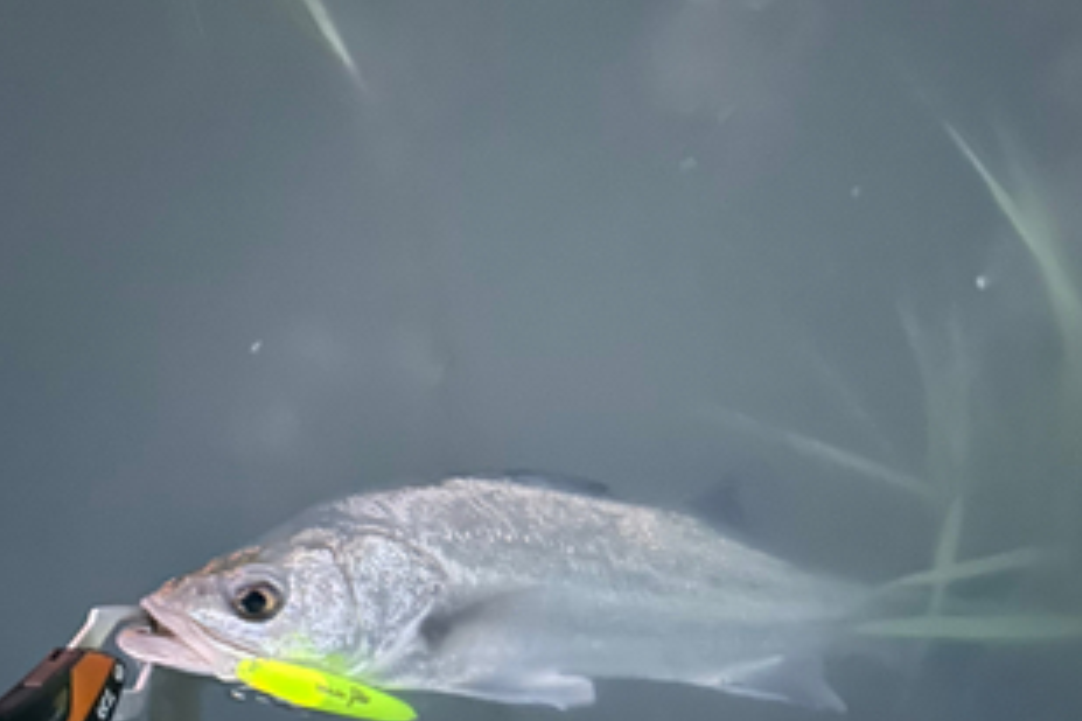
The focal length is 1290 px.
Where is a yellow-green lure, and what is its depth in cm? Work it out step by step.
Position in the image: (323, 691)
Opposite edges: (239, 670), (414, 715)
Apparent size = sqrt((414 - 239)^2 + (715 - 670)^2) = 181 px
Real size: about 8.8 cm
Distance = focal length * real size / apparent size = 1290 * 8.8 / 181 = 62.7 cm
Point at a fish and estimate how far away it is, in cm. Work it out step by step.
Position in the image: (505, 600)
Opposite edges: (155, 593), (856, 607)
Apparent size = sqrt((856 - 155)^2 + (607 - 593)^2) = 701 px
Real size: about 36.3 cm
Distance = focal length * real size / apparent size = 1290 * 36.3 / 701 = 66.8 cm
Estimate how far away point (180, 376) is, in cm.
72.9
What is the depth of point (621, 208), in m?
0.73
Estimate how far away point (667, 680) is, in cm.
68.2
